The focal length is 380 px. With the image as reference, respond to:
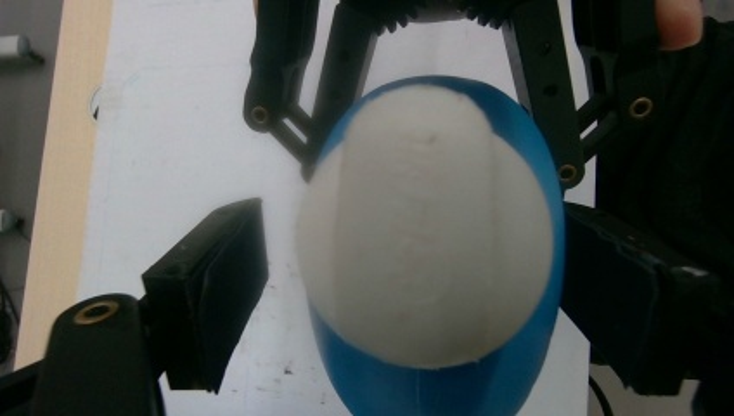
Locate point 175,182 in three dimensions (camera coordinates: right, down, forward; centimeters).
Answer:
(-19.9, -2.6, 38.9)

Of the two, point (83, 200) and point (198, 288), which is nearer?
point (198, 288)

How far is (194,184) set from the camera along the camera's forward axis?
0.38m

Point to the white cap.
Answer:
(424, 226)

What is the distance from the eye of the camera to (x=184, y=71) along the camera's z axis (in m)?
0.40

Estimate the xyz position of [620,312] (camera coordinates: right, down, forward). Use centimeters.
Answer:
(5.2, 2.2, 7.7)

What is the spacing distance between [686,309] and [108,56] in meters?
0.53

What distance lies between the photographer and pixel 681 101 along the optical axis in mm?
373

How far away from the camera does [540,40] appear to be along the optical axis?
78 millimetres

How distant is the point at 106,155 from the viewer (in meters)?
0.41

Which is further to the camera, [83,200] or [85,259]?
[83,200]

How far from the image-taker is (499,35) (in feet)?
1.12

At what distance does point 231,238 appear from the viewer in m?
0.10

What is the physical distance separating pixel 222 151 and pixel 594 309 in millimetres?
366

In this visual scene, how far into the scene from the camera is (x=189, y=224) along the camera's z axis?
38.2 cm

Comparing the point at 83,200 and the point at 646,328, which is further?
the point at 83,200

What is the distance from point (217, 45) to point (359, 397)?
1.333 feet
